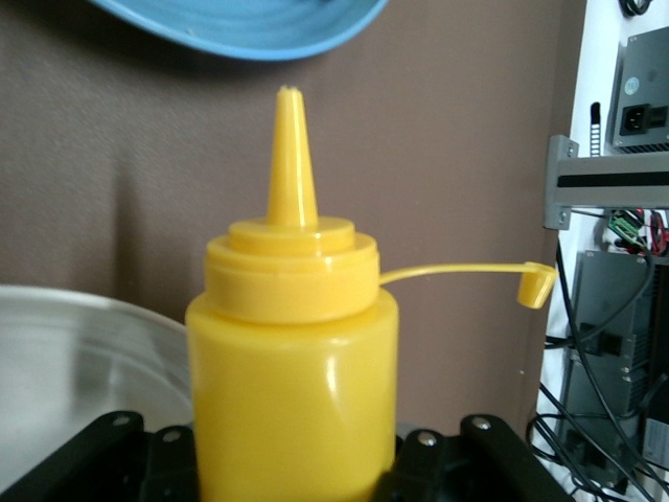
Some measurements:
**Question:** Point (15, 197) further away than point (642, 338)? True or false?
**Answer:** False.

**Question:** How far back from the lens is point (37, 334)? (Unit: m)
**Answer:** About 0.116 m.

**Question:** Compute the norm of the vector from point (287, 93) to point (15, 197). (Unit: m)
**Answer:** About 0.095 m.

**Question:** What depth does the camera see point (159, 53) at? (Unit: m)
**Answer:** About 0.143 m.

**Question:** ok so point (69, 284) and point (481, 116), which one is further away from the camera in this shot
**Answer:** Point (481, 116).

